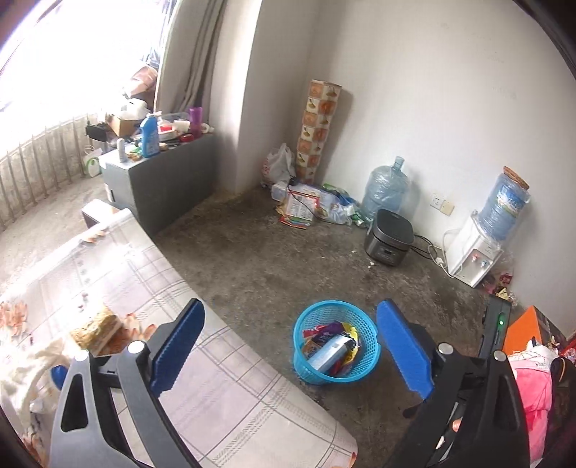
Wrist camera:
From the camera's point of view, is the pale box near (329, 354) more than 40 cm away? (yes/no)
Yes.
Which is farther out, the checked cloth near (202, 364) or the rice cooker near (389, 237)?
The rice cooker.
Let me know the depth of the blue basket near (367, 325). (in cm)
Approx. 60.9 cm.
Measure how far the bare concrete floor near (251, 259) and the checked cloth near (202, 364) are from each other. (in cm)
Approx. 78.4 cm.
